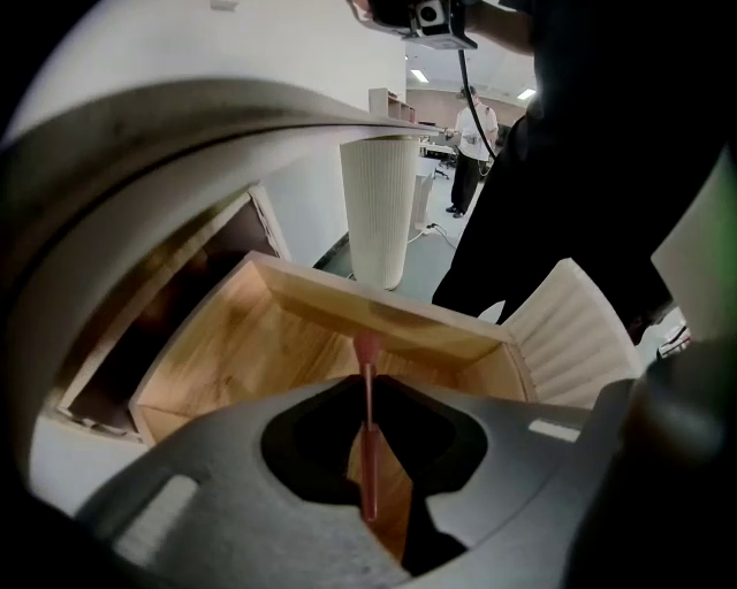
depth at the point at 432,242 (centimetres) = 112.5
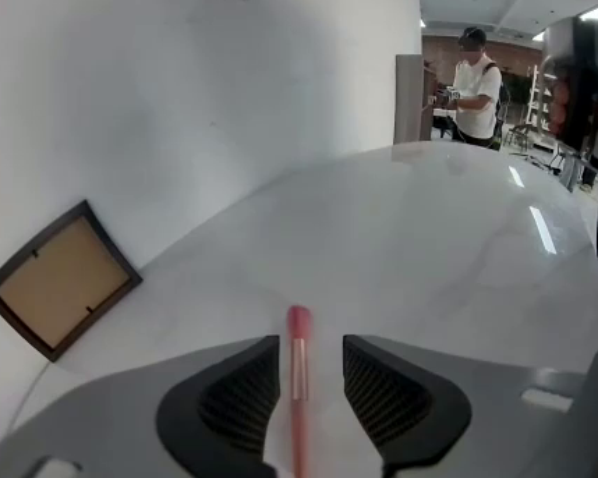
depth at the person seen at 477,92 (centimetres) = 112.3
